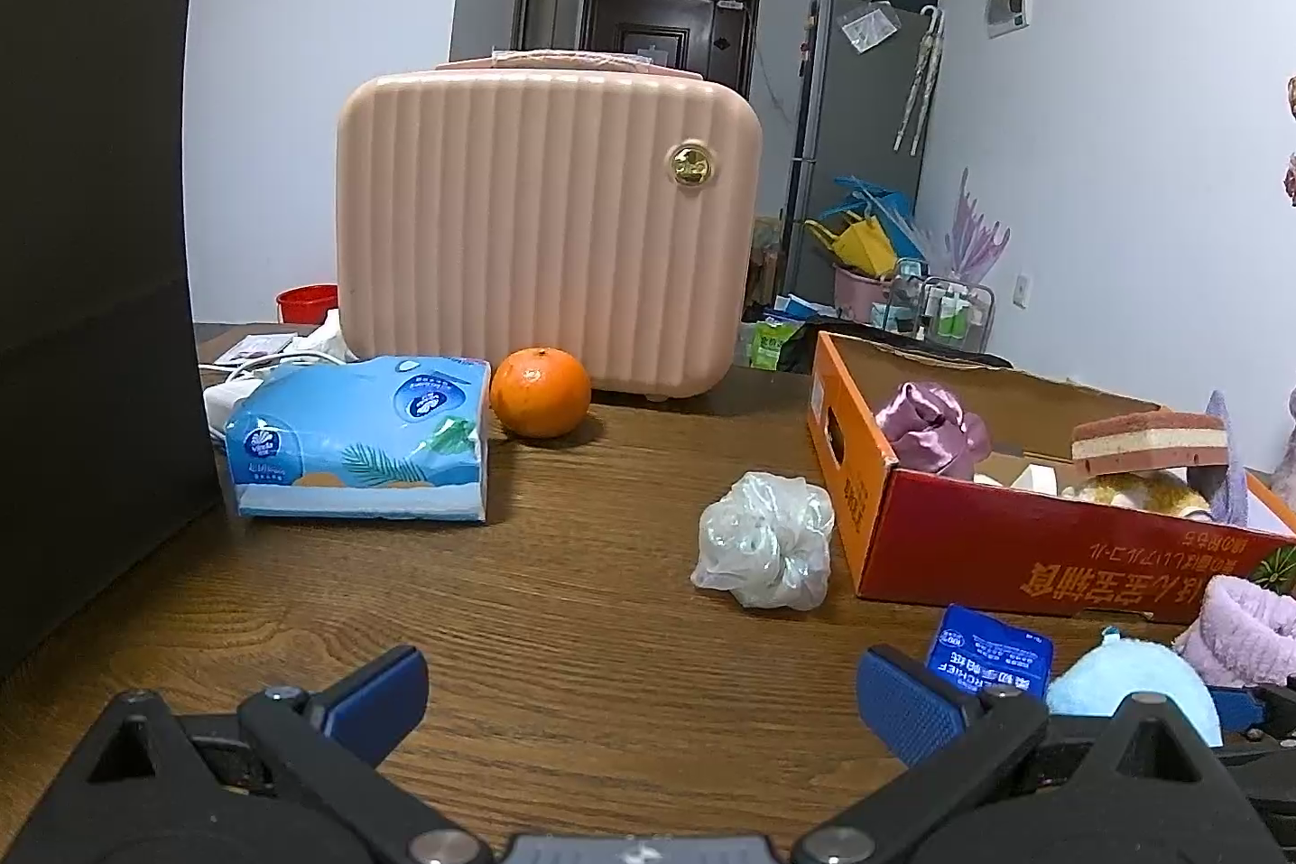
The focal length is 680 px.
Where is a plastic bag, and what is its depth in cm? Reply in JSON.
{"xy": [761, 539], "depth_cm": 28.0}
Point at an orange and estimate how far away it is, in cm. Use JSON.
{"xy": [540, 393], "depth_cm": 40.3}
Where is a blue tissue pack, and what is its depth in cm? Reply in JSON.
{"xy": [379, 438], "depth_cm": 30.7}
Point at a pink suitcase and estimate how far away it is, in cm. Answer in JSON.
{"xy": [569, 201], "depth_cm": 41.9}
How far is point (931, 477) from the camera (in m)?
0.27
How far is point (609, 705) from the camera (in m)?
0.24
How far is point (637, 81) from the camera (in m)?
0.38
